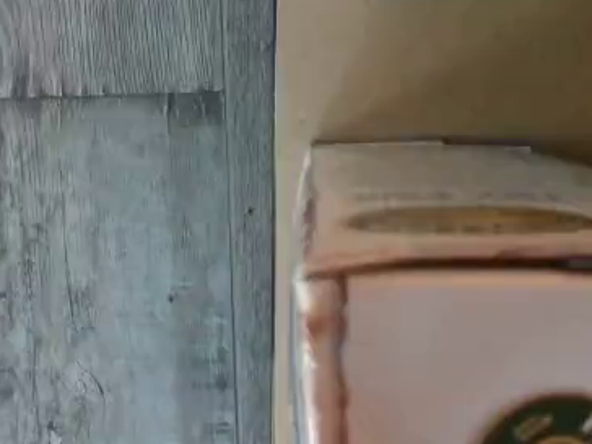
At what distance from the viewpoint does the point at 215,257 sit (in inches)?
15.10

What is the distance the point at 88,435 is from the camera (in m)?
0.394

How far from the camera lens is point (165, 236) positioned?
0.383m

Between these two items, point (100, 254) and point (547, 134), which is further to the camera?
point (100, 254)

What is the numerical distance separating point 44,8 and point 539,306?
31.3 centimetres

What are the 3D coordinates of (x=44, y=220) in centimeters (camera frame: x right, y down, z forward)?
(-9.9, -0.1, 38.4)

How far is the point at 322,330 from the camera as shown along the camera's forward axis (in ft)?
0.333

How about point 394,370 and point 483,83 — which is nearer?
point 394,370

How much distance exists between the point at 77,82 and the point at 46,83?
12 millimetres

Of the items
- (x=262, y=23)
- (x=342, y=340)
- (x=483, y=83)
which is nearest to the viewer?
(x=342, y=340)

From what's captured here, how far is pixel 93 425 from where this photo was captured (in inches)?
15.51

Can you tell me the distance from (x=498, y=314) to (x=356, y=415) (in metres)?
0.018

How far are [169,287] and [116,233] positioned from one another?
0.098 ft

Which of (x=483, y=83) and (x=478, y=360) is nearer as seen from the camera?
(x=478, y=360)

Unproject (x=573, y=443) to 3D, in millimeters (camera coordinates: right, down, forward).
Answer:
(28, 23, 104)

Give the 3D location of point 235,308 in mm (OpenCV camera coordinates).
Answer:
(-24, 34, 386)

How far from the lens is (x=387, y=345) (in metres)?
0.101

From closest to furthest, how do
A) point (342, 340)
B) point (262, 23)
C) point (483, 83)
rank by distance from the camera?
1. point (342, 340)
2. point (483, 83)
3. point (262, 23)

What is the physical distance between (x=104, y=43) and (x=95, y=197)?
0.060 meters

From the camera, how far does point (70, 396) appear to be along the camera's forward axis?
39.3 centimetres

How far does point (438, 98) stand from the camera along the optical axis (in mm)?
292

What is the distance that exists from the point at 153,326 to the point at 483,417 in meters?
0.296

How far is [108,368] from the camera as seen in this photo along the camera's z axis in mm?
391
